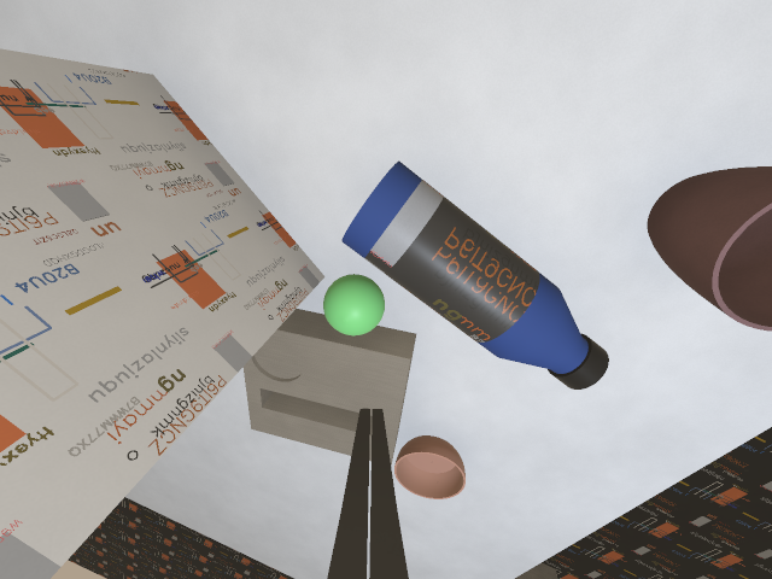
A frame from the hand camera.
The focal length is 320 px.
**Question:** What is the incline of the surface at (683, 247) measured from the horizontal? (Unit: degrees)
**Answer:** 88°.

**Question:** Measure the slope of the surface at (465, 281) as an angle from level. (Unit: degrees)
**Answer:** 13°.

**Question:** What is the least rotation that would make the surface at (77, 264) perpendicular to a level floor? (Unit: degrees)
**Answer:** 0°.

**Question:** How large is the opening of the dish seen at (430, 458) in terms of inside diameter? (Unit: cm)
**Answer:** 6 cm.

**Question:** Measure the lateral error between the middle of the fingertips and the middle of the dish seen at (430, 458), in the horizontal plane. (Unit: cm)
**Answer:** 17 cm.

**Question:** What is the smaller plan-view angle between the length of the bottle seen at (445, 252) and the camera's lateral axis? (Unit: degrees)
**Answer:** 35°.

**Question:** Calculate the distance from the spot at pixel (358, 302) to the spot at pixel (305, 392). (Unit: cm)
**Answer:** 10 cm.

